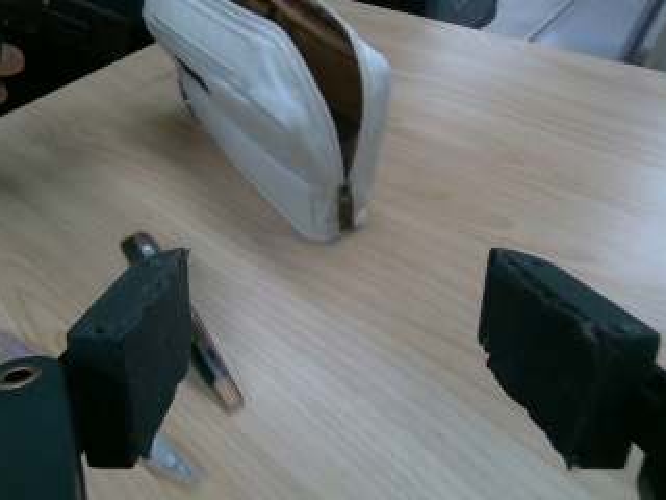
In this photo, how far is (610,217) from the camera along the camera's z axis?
29.1cm

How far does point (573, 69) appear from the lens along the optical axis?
0.416m

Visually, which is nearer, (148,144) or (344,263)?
(344,263)

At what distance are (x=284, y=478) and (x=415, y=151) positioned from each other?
0.793 ft

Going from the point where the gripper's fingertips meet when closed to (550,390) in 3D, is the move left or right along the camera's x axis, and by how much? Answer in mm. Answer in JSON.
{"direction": "right", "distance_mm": 37}

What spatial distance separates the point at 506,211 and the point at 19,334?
0.300 m

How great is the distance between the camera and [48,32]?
225mm

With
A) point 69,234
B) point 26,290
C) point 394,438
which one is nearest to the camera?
point 394,438

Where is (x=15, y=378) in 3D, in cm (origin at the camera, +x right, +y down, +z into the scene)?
(-4.5, 1.8, 6.1)

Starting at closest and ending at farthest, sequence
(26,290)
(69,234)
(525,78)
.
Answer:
(26,290)
(69,234)
(525,78)

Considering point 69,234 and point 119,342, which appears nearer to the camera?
point 119,342

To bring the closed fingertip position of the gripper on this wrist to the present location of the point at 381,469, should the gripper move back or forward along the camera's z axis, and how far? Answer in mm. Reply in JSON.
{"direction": "forward", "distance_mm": 79}

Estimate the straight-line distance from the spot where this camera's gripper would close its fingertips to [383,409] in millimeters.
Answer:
119

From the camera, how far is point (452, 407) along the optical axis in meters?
0.210

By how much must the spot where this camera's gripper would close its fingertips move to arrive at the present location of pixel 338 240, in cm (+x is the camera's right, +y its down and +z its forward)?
(0.3, -1.4, 16.8)

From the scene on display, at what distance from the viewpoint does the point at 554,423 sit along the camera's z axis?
0.260 ft

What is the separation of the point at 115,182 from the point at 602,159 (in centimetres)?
35.0

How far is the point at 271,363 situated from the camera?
0.740 feet

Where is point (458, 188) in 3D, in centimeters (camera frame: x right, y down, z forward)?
(8.4, -4.1, 31.2)

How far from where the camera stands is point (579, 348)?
0.241ft

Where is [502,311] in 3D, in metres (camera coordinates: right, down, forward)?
(0.034, 0.012, 0.094)

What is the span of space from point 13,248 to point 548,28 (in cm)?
219.4

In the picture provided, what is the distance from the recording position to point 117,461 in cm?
6.7

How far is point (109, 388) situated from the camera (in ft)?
0.210

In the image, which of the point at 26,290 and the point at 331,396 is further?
the point at 26,290

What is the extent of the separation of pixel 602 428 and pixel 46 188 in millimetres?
365

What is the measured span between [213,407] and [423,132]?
25.4 cm
